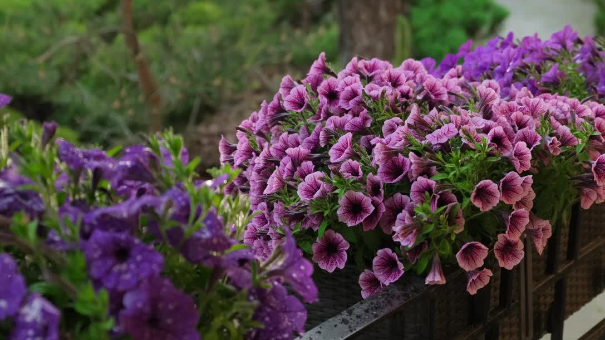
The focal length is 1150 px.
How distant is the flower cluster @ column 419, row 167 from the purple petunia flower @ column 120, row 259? ~0.46 m.
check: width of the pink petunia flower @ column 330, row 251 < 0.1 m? Yep.
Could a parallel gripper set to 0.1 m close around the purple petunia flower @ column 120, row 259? Yep.
